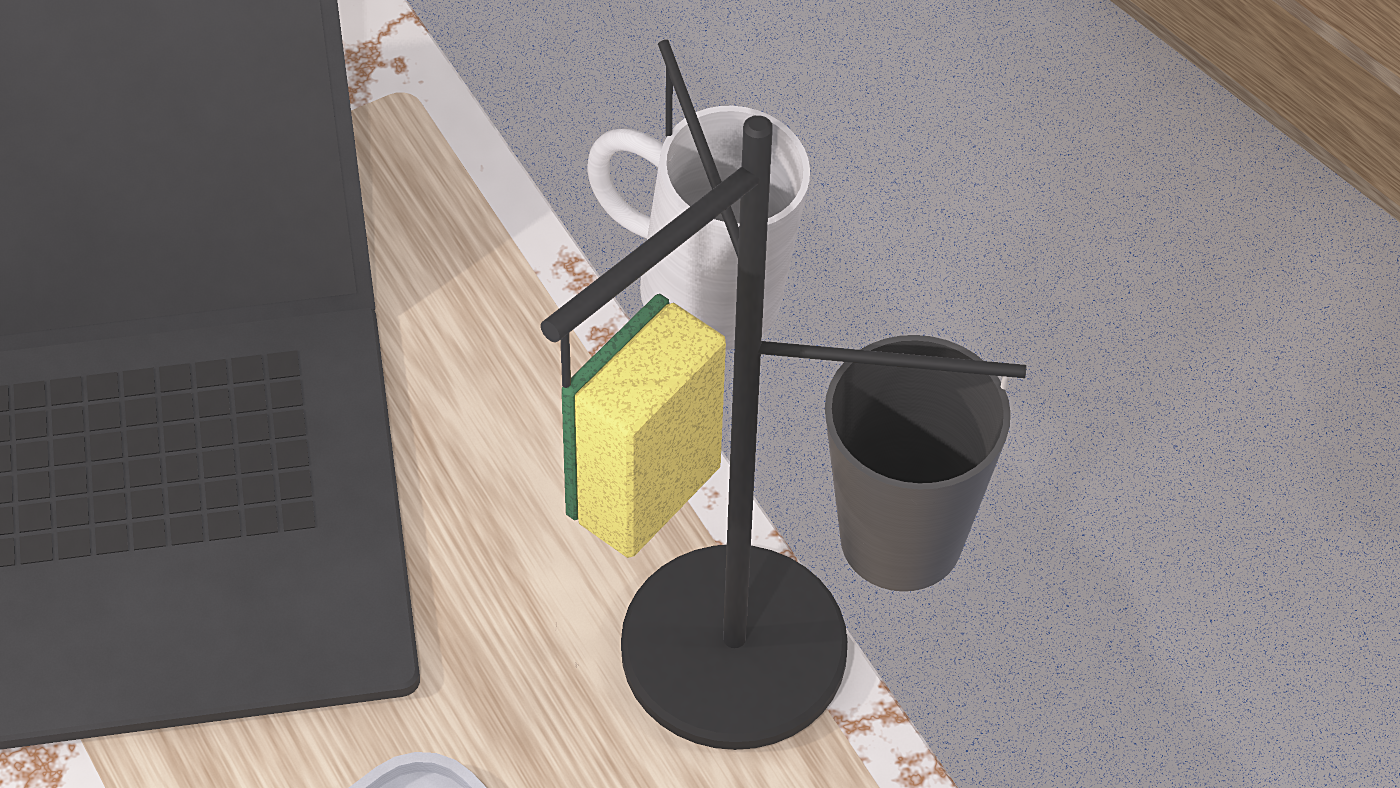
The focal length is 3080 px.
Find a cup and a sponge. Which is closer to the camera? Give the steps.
Cup: at (911, 447), depth ≈ 138.6 cm
Sponge: at (643, 425), depth ≈ 118.7 cm
Compare the depths: 118.7 < 138.6
Closer: sponge
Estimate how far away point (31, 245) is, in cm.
160.8
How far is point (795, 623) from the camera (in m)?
1.543
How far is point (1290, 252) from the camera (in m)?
2.569
